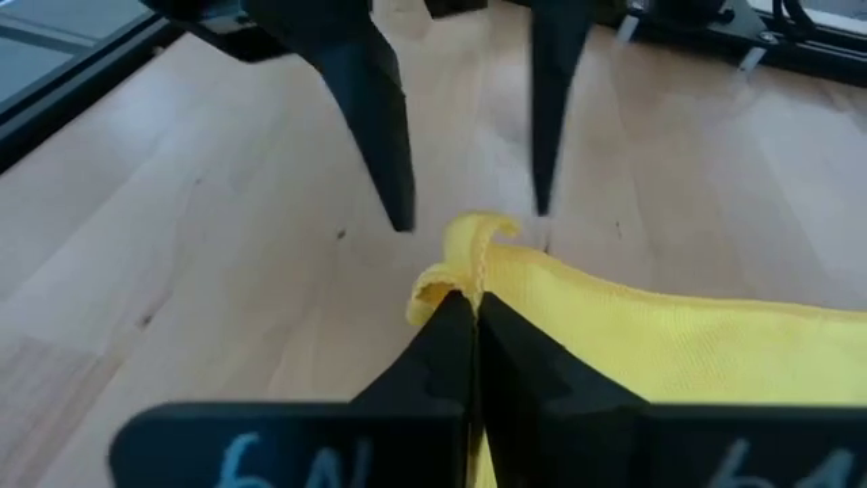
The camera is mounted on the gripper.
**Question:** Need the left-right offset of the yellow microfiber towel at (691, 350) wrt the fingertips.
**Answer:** Right 85 millimetres.

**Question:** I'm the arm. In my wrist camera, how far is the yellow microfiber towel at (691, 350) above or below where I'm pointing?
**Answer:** Down 38 millimetres.

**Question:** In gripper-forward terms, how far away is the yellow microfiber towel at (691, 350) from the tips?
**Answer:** 43 millimetres.

